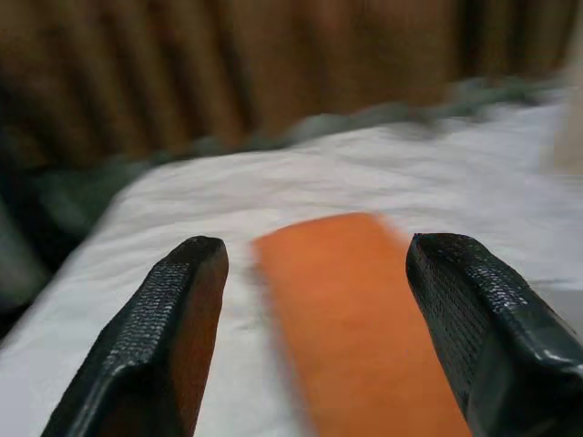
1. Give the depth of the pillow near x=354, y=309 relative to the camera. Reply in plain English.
Its depth is about 38.2 cm.
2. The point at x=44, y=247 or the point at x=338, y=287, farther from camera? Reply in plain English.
The point at x=44, y=247.
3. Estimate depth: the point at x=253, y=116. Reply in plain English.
100.5 cm.
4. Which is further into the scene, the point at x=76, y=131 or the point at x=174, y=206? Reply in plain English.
The point at x=76, y=131 lies farther out.
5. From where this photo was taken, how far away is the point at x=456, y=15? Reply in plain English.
That's 87.6 cm.
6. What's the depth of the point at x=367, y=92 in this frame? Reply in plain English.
The camera is 99.3 cm from the point at x=367, y=92.
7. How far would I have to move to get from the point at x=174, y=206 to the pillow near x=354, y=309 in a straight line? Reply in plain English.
62.2 cm or so.
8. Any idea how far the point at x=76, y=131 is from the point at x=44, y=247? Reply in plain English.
Looks like 35.5 cm.
